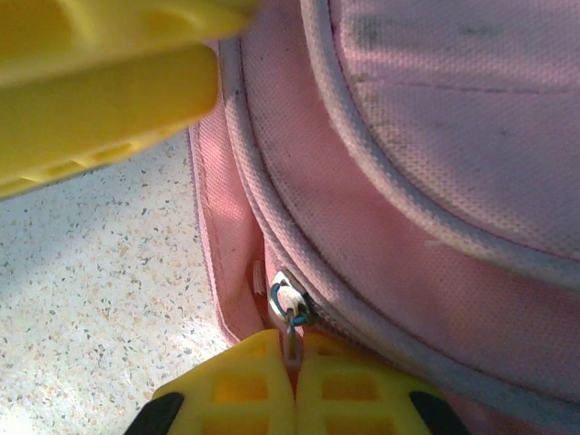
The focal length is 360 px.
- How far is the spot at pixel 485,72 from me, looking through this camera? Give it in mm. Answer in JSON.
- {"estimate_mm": 65}
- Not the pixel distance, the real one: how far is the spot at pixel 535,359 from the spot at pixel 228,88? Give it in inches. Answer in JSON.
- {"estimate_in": 3.3}
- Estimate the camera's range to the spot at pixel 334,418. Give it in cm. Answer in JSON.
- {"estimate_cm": 5.8}
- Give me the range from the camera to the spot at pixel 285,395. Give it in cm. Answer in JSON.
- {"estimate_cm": 6.2}
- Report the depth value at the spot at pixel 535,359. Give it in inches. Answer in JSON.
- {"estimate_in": 2.4}
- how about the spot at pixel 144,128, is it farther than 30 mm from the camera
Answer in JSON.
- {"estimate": true}
